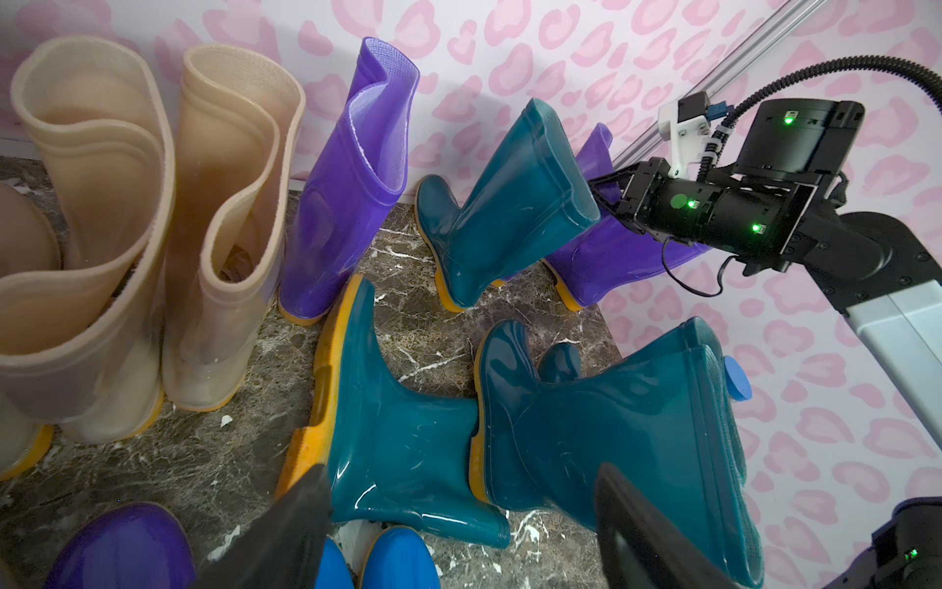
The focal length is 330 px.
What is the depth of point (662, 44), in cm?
53.4
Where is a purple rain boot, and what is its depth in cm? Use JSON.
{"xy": [354, 185], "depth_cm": 21.0}
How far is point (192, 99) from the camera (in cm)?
17.3
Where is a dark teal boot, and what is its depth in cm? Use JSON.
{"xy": [387, 436], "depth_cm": 36.9}
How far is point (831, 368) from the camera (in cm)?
54.3
